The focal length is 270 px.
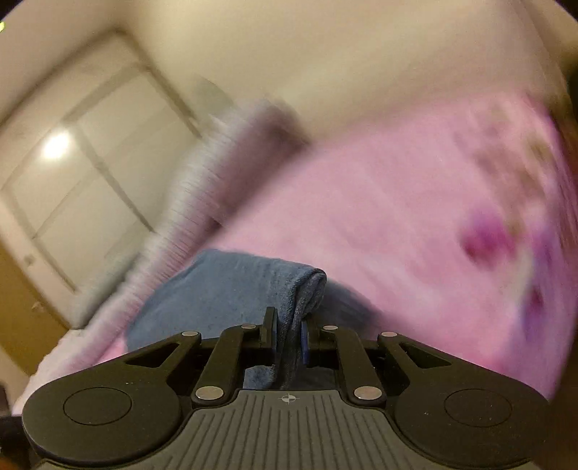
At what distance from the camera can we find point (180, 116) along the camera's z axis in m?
1.939

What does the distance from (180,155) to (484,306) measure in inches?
90.03

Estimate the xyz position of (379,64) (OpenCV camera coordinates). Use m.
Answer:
(0.231, -0.471, 0.543)

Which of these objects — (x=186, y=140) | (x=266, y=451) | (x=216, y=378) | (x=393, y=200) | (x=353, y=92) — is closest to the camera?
(x=266, y=451)

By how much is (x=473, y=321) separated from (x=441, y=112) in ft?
1.618

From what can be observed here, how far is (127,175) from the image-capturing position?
73.07 inches

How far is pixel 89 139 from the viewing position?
1650 millimetres

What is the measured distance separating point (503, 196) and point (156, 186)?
88.69 inches

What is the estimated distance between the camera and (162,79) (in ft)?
5.847

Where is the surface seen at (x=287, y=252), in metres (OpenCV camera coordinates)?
(-0.003, 0.006, 0.462)

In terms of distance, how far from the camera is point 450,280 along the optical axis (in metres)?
0.192

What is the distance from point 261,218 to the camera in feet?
2.383

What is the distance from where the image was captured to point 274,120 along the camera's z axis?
861 millimetres

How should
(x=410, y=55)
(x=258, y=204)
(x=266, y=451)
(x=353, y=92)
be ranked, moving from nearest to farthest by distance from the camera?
(x=266, y=451) < (x=410, y=55) < (x=353, y=92) < (x=258, y=204)

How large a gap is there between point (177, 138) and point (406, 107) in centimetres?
194.6

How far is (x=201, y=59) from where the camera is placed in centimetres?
130.3

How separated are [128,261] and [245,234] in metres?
0.518

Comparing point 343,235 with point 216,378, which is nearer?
point 216,378

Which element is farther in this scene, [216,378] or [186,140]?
[186,140]

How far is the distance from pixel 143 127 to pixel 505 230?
93.86 inches

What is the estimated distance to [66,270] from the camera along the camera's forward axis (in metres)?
1.691

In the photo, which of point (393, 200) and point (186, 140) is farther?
point (186, 140)

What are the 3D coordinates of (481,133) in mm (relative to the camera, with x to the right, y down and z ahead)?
(285, -173, 300)
